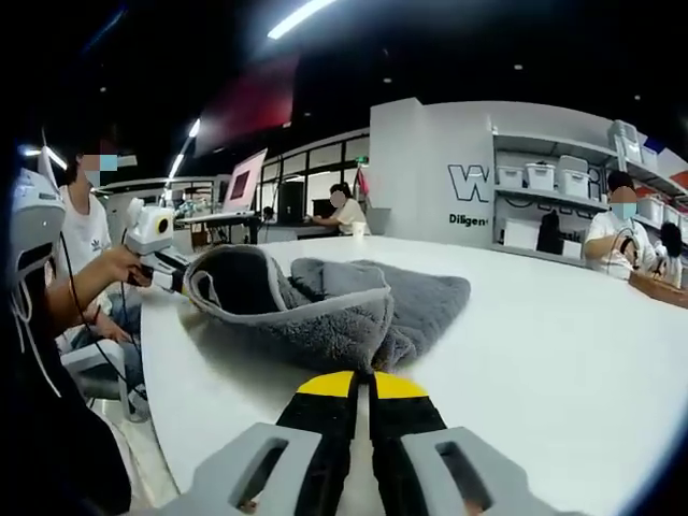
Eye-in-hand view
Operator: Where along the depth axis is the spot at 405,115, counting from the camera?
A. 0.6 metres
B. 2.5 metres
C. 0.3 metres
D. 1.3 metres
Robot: B. 2.5 metres
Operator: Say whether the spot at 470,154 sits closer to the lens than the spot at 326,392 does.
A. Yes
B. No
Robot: B. No
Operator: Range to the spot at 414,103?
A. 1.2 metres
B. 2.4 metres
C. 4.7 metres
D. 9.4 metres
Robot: B. 2.4 metres
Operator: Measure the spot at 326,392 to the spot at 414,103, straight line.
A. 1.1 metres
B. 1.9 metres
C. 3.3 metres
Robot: C. 3.3 metres
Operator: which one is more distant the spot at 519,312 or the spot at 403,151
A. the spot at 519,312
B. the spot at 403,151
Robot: B. the spot at 403,151
